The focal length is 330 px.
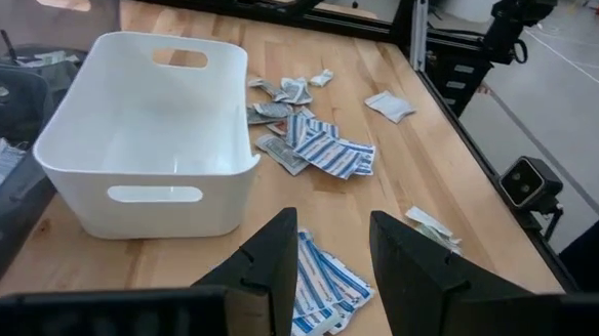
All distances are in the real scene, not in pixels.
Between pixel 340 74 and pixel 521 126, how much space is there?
2.363 metres

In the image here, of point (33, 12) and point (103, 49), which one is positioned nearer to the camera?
point (103, 49)

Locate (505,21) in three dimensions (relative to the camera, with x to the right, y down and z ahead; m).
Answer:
(0.432, -0.309, 0.679)

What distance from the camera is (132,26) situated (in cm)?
51.2

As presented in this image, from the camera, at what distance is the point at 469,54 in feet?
2.314

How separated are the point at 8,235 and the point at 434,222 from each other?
34.4cm

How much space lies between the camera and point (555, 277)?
0.313 meters

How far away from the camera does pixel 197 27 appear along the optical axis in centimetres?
55.3

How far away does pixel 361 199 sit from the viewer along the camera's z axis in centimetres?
33.7

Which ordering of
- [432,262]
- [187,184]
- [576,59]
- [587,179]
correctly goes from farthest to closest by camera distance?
[576,59]
[587,179]
[187,184]
[432,262]

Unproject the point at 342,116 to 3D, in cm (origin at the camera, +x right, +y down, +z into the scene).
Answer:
(5.7, -6.9, 44.2)

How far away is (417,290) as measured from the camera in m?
0.071

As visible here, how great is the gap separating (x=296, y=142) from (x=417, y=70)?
1.163ft

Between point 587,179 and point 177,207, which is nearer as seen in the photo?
point 177,207

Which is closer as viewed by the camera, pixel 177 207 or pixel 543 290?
pixel 177 207

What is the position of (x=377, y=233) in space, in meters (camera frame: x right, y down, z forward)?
(0.023, 0.019, 0.095)

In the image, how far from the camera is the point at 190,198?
235 millimetres

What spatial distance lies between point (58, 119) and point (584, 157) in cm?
284.8

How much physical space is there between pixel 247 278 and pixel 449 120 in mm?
496

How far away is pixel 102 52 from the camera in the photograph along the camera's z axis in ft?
0.999

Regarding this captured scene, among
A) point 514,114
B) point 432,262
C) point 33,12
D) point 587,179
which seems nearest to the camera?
point 432,262

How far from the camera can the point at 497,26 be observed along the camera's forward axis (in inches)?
27.32

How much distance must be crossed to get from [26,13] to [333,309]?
47.4 cm
